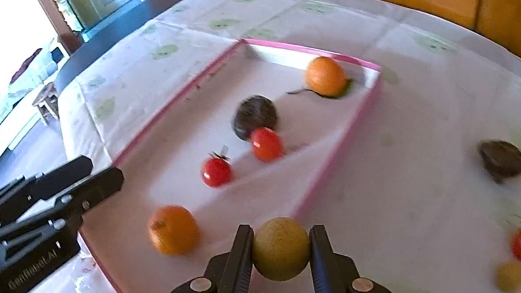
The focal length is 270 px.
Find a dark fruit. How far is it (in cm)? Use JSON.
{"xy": [255, 112], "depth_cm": 24.3}
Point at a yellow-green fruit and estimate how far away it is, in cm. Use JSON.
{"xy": [280, 245], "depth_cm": 10.3}
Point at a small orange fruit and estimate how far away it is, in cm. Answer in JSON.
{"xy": [174, 233], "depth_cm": 18.0}
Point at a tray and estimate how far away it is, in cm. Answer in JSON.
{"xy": [162, 161], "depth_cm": 26.5}
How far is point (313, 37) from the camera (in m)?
0.35
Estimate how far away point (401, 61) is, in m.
0.29
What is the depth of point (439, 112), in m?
0.24
